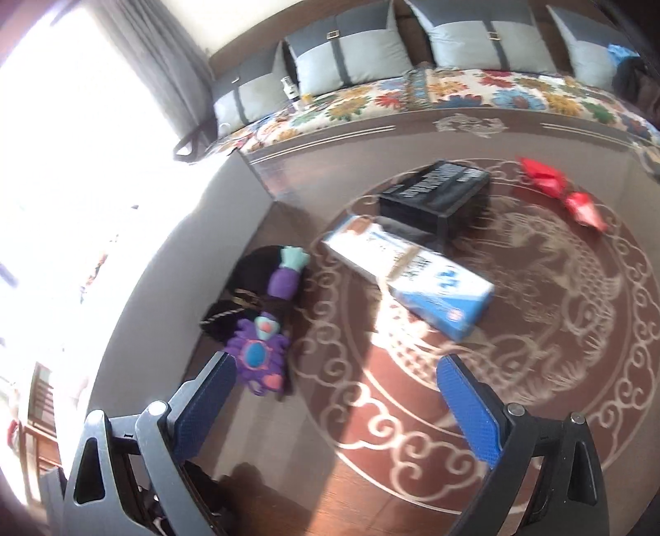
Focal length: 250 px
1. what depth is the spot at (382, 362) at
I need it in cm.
16.6 cm
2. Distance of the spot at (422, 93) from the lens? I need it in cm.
56.9 cm
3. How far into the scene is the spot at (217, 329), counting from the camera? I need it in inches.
7.9 in
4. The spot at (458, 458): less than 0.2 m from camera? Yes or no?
yes
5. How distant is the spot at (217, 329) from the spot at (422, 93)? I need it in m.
0.798 m
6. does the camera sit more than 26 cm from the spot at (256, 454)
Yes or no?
no
